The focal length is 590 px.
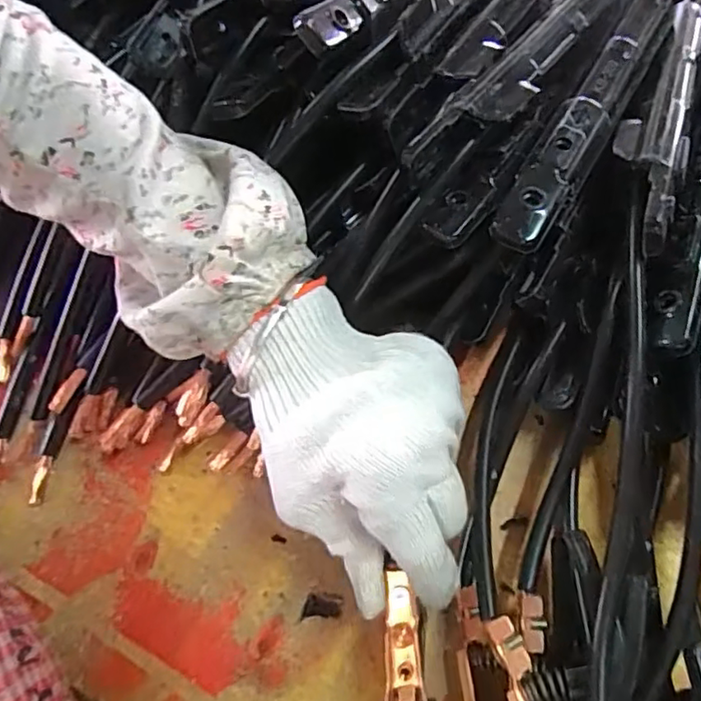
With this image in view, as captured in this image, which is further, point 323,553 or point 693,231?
point 323,553

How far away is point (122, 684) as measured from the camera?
1.050 feet

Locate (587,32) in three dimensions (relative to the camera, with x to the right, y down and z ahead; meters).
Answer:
(0.133, -0.178, 0.293)

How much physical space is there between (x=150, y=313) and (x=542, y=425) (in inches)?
8.25

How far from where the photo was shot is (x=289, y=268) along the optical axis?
27.1 cm

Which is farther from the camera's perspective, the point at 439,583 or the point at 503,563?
the point at 503,563

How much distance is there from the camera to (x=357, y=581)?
259 millimetres

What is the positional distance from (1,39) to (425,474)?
0.244 meters

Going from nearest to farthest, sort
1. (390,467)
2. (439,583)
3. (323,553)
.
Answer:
(390,467)
(439,583)
(323,553)

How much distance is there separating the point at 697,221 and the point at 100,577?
13.52 inches

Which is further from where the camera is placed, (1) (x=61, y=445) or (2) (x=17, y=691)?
(1) (x=61, y=445)

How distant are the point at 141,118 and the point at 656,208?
9.08 inches

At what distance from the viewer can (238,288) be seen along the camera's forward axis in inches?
9.88

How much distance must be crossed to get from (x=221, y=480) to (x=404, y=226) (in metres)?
0.171

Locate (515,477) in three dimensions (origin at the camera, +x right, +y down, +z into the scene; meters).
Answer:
(0.092, 0.068, 0.319)

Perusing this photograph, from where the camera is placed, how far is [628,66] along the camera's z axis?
0.279 meters

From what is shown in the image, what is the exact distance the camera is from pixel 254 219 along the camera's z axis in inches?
10.17

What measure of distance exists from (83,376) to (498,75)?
0.886 feet

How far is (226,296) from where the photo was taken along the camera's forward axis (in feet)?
0.815

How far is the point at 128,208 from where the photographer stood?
256 mm

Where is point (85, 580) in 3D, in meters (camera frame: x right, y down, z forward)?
(-0.127, 0.112, 0.340)

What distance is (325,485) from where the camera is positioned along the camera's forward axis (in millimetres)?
250

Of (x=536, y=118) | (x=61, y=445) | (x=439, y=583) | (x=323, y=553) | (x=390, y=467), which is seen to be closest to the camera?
(x=390, y=467)
